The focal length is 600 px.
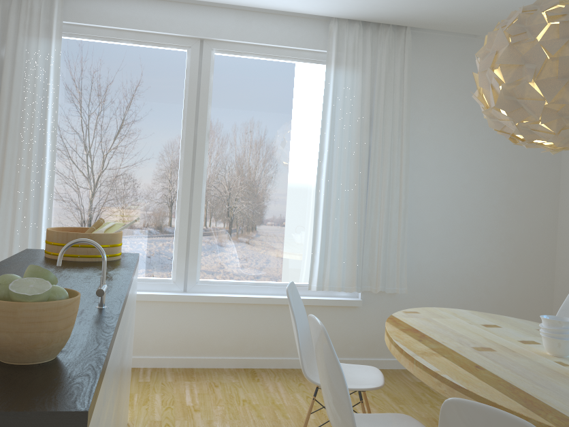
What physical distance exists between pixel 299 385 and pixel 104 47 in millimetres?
2823

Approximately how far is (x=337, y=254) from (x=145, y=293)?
1460 millimetres

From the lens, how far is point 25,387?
1170mm

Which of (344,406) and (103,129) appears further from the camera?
(103,129)

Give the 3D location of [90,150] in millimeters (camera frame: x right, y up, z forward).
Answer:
(-1429, 466, 4407)

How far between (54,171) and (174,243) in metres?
1.00

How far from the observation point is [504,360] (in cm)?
248

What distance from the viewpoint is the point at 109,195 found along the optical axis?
4454mm

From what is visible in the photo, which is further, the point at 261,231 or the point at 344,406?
the point at 261,231

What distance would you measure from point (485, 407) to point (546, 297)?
4115 mm

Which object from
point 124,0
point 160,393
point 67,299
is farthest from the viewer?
point 124,0

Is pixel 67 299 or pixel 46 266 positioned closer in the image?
pixel 67 299

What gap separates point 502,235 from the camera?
5.00 metres

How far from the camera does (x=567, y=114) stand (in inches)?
89.1

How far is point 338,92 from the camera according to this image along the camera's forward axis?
4.62m

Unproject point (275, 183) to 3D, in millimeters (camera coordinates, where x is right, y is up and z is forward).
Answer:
(-66, 235, 4697)

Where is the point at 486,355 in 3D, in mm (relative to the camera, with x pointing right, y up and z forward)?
(840, -589, 2541)

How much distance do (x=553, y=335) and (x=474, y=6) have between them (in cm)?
245

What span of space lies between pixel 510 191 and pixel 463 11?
5.23 ft

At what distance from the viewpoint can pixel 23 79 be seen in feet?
13.6

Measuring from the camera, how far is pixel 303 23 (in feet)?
15.0

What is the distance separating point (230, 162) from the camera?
182 inches

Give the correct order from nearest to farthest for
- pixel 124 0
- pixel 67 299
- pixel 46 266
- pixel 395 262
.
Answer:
pixel 67 299 < pixel 46 266 < pixel 124 0 < pixel 395 262
